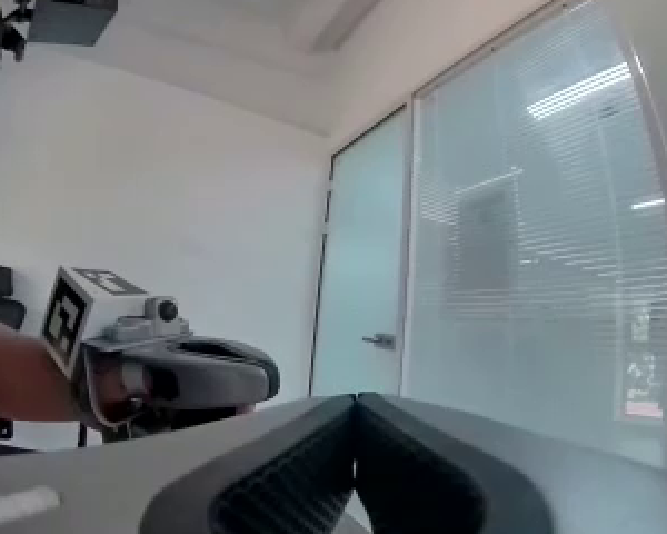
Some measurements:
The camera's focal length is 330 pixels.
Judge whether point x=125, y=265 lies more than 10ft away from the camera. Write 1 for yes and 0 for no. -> 0
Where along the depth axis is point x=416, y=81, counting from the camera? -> Looks like 5.1ft.
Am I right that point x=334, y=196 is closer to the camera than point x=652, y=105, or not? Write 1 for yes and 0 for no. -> 0
